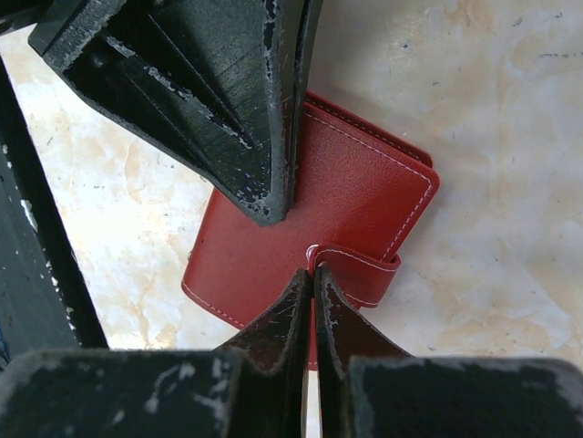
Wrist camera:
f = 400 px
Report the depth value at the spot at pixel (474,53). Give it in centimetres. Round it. 13
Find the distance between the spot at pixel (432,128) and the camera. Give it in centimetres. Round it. 14
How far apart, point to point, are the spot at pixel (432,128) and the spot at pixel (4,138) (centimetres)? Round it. 21
